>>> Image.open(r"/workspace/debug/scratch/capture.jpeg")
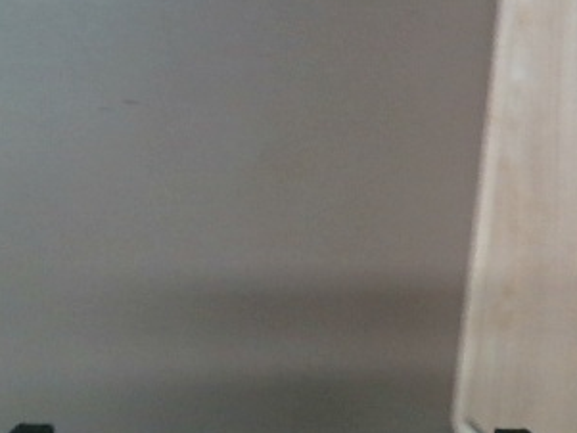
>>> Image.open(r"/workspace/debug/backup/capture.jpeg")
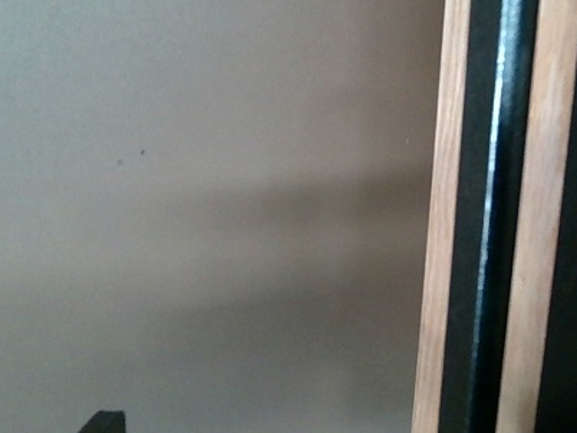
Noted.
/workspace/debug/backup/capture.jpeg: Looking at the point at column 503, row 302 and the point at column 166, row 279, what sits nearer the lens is the point at column 503, row 302.
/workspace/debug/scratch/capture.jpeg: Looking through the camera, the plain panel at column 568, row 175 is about 0.365 m away.
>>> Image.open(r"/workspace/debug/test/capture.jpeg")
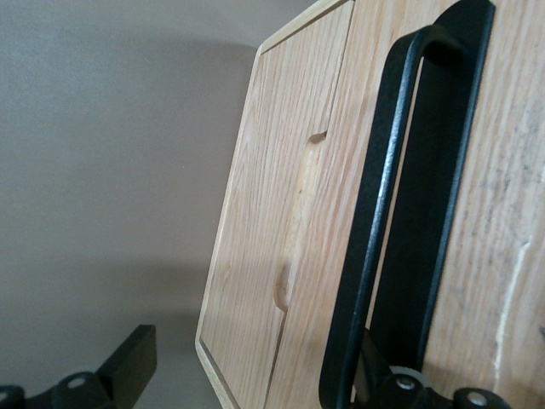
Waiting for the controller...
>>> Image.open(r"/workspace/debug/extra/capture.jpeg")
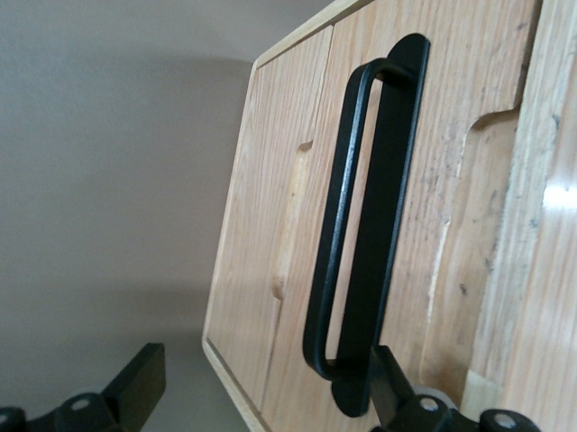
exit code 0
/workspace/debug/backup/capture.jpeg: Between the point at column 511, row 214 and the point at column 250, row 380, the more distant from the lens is the point at column 250, row 380.
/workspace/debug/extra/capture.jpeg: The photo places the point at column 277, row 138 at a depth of 0.309 m.
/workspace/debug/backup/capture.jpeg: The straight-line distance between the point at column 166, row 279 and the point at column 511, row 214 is 0.281 m.
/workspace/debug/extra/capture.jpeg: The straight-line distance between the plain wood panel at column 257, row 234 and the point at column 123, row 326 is 0.178 m.
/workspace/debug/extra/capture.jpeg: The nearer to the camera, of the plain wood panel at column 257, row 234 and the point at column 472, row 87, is the point at column 472, row 87.
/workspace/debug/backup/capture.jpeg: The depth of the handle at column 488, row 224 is 0.102 m.
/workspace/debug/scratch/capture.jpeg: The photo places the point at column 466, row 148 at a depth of 0.453 m.
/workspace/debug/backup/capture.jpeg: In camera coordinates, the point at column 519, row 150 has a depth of 0.099 m.
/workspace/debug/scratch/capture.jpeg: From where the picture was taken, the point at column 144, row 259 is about 0.428 m away.
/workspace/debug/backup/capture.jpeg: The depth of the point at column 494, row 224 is 0.101 m.
